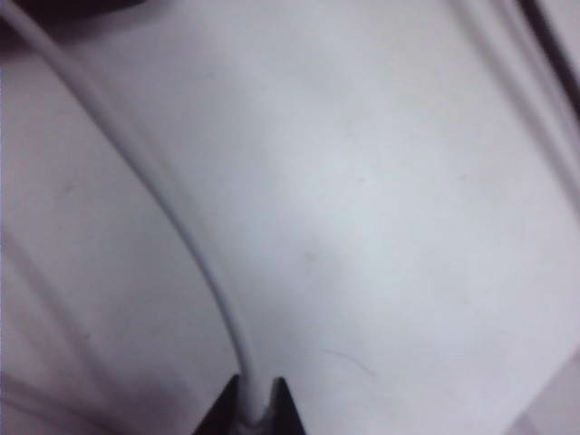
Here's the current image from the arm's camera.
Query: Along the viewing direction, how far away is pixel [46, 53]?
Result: About 4.7in
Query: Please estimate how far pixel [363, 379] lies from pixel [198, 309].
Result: About 2.3in
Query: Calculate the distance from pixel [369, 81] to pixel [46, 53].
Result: About 4.0in
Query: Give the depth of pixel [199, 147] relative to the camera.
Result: About 5.1in
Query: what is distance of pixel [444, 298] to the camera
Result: About 5.7in
